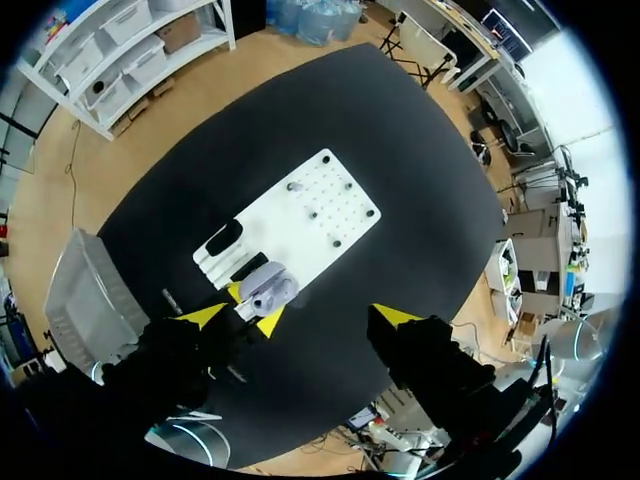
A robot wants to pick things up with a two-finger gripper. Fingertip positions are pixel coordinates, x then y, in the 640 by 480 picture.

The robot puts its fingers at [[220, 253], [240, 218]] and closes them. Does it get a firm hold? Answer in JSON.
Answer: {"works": false, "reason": "finger_hits_object"}

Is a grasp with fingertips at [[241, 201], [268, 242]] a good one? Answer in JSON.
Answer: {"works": false, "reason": "misses"}

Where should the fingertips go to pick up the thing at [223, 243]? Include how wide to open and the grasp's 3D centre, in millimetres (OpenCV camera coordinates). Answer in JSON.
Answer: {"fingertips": [[217, 226], [236, 251]], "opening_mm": 49, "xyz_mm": [-125, 9, 312]}

